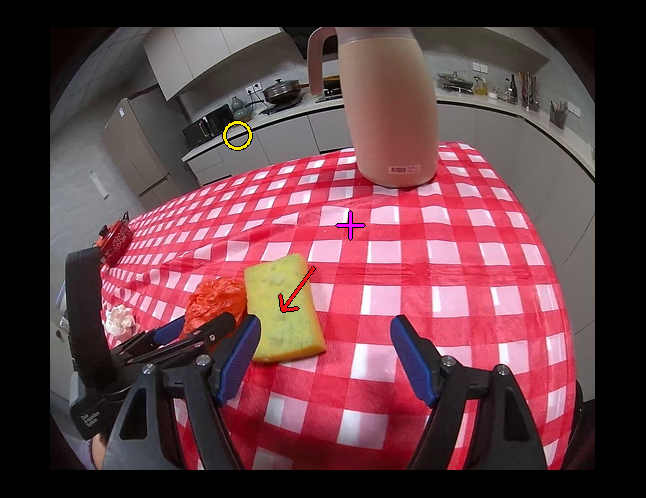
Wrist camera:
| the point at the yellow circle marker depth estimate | 55.0 inches |
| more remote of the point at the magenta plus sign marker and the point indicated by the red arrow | The point at the magenta plus sign marker |
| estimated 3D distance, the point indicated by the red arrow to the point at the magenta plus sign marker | 5.1 inches |
